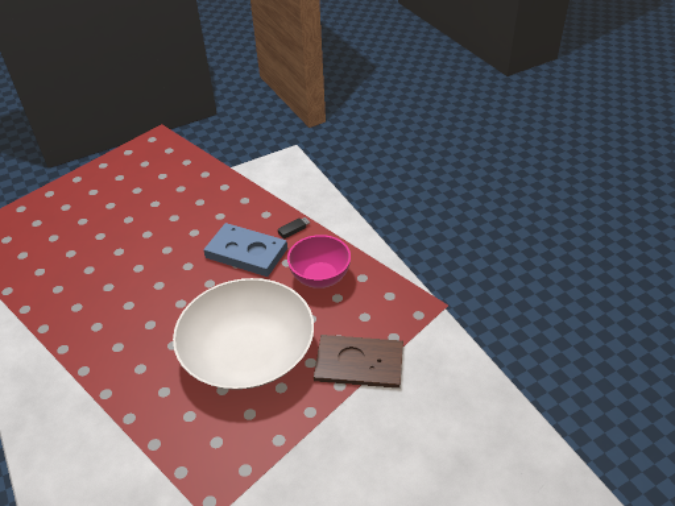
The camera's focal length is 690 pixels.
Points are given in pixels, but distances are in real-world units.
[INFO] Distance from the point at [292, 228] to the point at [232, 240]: 9.2 cm
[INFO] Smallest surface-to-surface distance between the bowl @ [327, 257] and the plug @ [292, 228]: 5.7 cm
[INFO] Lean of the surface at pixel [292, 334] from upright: 55 degrees
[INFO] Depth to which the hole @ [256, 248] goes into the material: 0.9 cm
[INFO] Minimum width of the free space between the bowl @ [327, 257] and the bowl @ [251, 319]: 2.6 cm
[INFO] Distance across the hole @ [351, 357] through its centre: 3.4 cm
